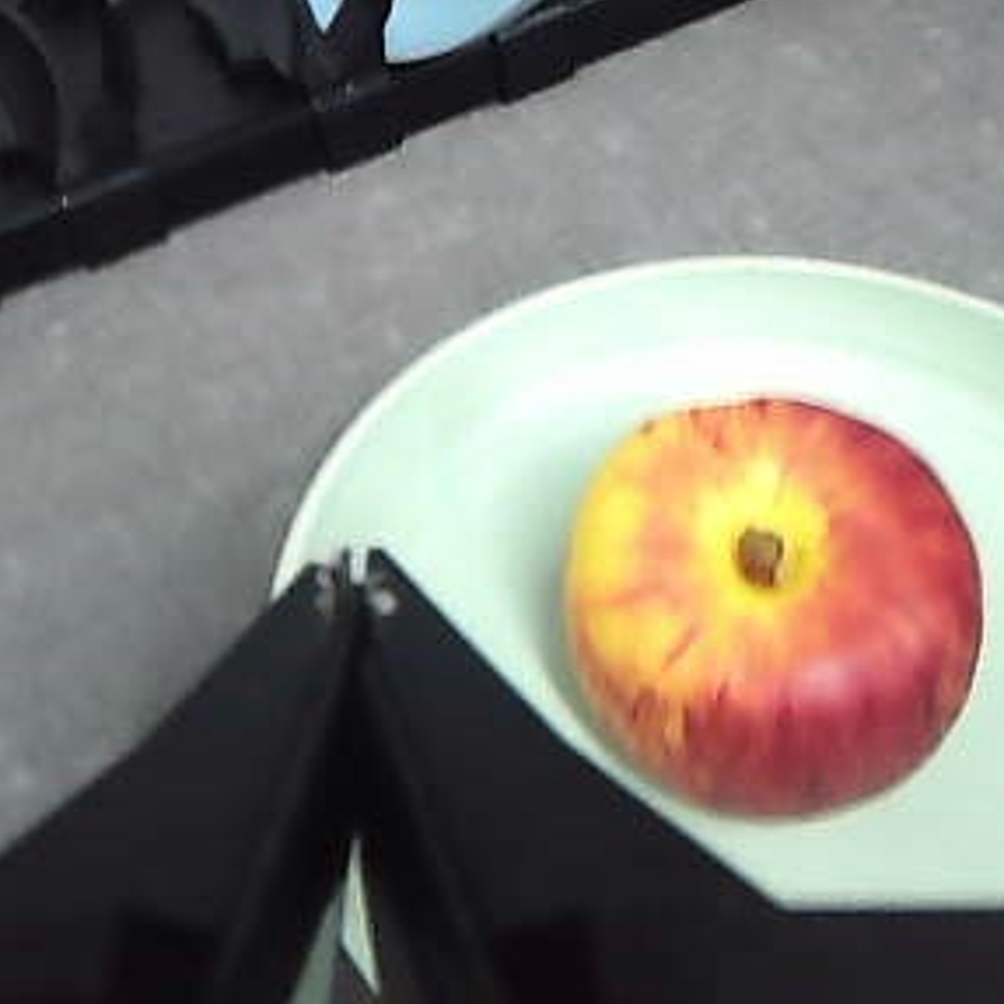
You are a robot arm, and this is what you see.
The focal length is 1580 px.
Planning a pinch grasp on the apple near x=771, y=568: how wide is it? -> 69 millimetres
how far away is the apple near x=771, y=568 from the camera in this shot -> 267 millimetres
